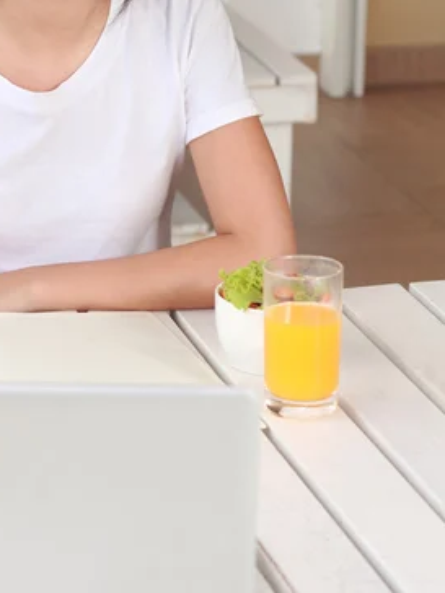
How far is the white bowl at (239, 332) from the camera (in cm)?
178.1
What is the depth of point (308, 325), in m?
1.723
